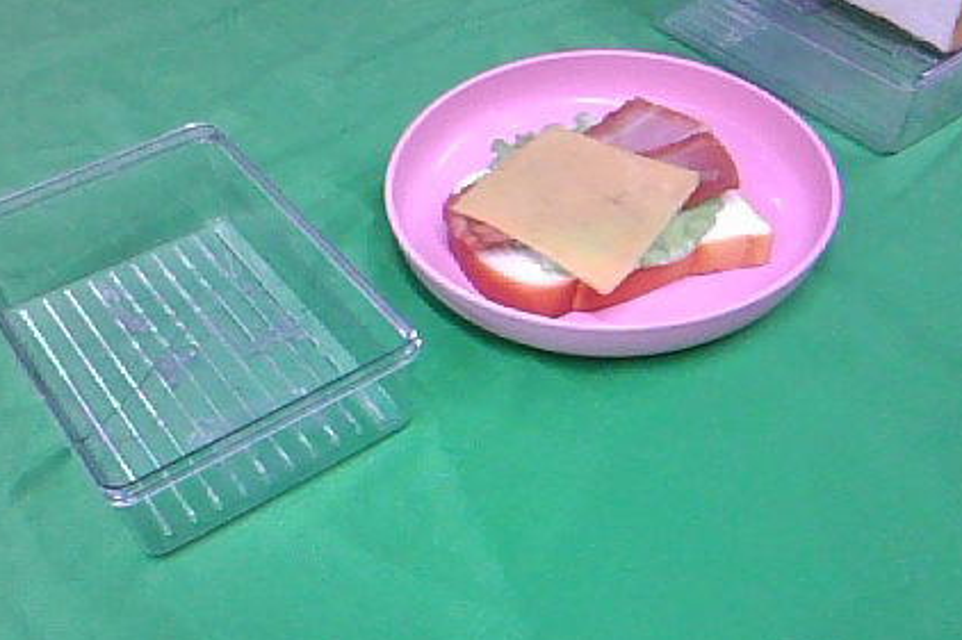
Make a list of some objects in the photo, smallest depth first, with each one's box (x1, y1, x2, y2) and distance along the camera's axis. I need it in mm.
- bread slice: [449, 189, 773, 317], 510 mm
- red meat slice: [445, 191, 515, 251], 513 mm
- brown cheese slice: [454, 128, 700, 294], 514 mm
- red meat slice: [638, 130, 739, 207], 530 mm
- pink plate: [385, 50, 841, 355], 546 mm
- red meat slice: [586, 98, 704, 153], 549 mm

